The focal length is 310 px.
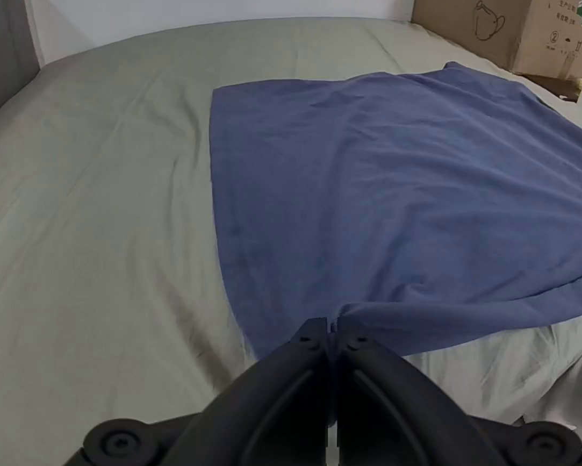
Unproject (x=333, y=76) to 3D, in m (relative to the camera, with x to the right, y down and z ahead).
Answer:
(0.072, -0.278, 0.490)

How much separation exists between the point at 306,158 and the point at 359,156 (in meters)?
0.06

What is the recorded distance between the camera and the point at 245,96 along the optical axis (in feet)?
1.41

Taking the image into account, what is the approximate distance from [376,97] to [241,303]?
0.36 metres

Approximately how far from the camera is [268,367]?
0.265 ft

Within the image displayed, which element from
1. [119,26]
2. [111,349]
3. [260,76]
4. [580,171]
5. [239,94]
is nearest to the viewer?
[111,349]

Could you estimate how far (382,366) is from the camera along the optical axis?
76 mm

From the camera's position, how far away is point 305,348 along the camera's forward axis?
89mm

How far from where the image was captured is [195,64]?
0.56 meters

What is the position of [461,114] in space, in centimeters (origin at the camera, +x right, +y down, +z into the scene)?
(25.2, -17.3, 38.1)

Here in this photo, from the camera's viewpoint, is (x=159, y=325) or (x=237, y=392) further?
(x=159, y=325)

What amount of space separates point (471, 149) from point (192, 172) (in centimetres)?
33.4

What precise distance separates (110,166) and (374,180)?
0.31 metres

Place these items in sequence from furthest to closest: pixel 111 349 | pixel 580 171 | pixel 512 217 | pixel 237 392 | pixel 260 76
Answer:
1. pixel 260 76
2. pixel 580 171
3. pixel 512 217
4. pixel 111 349
5. pixel 237 392

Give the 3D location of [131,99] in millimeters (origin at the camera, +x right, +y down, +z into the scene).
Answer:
(-290, -223, 463)

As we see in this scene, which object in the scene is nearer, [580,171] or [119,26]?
[580,171]

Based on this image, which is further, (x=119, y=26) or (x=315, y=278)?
(x=119, y=26)

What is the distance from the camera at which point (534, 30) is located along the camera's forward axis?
0.51 metres

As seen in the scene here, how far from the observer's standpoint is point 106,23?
0.80 metres

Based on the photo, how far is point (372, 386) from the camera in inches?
2.85

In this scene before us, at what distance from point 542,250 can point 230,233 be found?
0.933ft

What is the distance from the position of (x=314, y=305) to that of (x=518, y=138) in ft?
1.24

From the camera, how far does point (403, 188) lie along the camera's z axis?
10.98 inches
